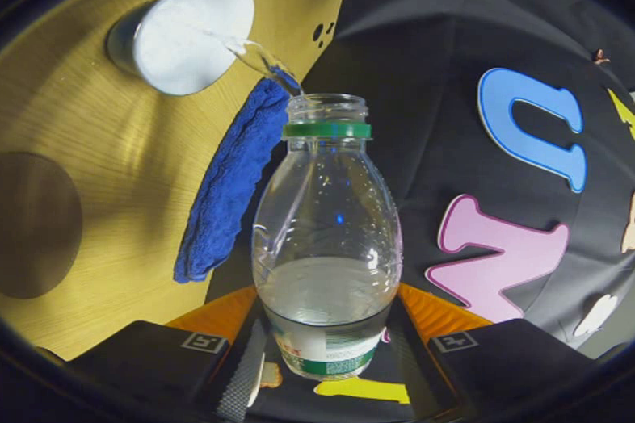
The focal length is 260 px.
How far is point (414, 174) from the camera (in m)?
0.459
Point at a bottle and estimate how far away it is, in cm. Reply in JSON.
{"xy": [328, 228], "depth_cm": 9.2}
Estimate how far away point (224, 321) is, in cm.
9.3
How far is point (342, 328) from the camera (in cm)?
9.6
